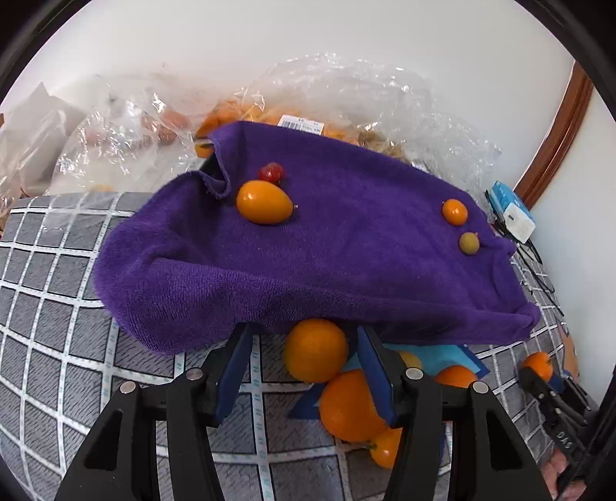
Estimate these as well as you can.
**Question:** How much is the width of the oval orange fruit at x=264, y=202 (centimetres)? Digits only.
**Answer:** 4.2

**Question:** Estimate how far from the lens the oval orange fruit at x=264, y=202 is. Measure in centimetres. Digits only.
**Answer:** 15.4

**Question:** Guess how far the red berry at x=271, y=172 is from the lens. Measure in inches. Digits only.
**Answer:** 7.5

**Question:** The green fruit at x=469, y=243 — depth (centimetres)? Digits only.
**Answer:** 21.7

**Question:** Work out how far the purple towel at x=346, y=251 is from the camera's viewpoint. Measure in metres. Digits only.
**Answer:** 0.179

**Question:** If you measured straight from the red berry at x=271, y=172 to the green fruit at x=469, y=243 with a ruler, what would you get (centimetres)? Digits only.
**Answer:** 22.1

